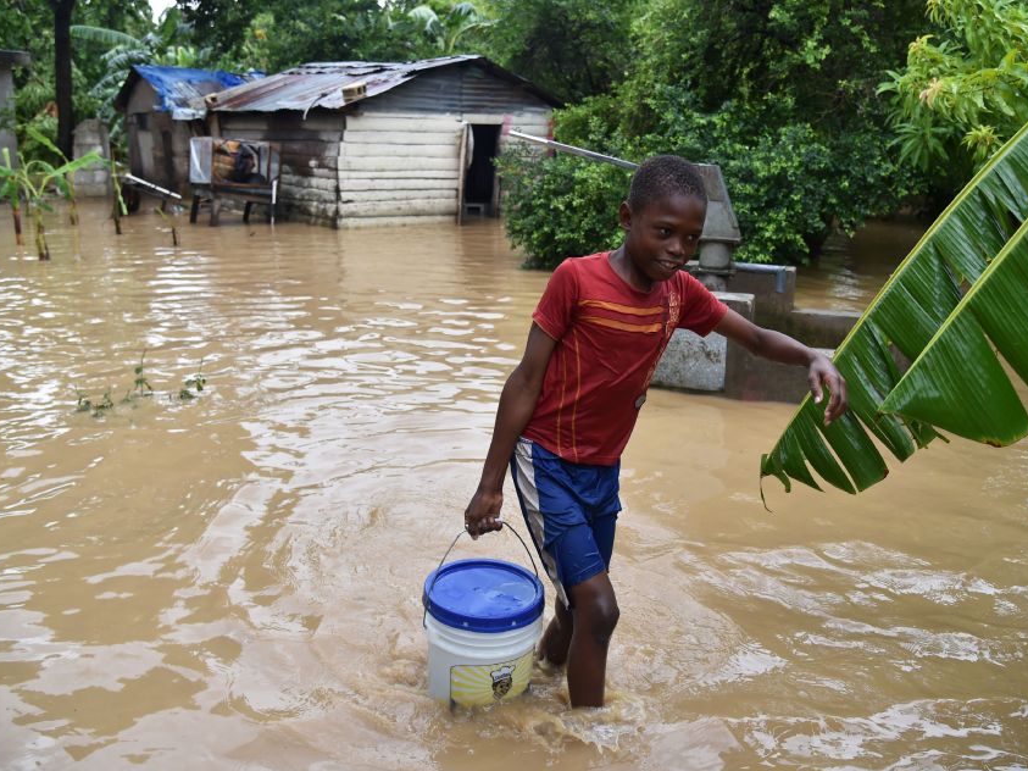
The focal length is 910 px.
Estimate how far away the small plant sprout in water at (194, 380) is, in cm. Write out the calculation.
Opposite edges: (203, 357), (184, 400)
True span ≈ 33.0 cm
Apparent span = √((203 − 184)² + (400 − 357)²) = 47 px
Depth = focal length × true span ÷ apparent span = 910 × 33.0 ÷ 47 = 638.9 cm
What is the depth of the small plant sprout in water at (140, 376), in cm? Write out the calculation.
Opposite edges: (143, 350), (149, 393)
True span ≈ 30.0 cm
Apparent span = √((149 − 143)² + (393 − 350)²) = 43 px
Depth = focal length × true span ÷ apparent span = 910 × 30.0 ÷ 43 = 634.9 cm
